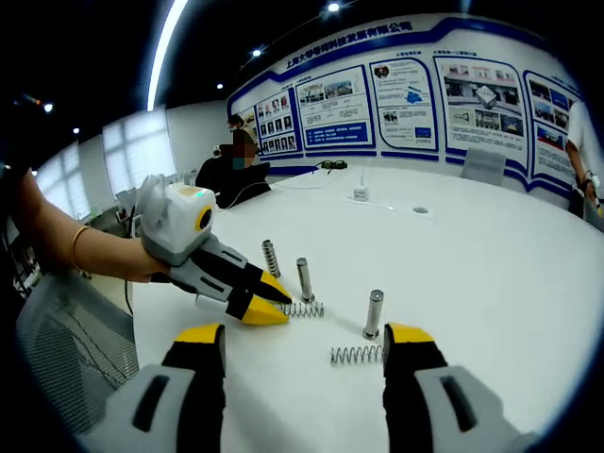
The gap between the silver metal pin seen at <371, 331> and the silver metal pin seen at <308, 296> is 8 centimeters.
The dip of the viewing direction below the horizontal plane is 24°.
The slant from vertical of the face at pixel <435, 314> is 90°.
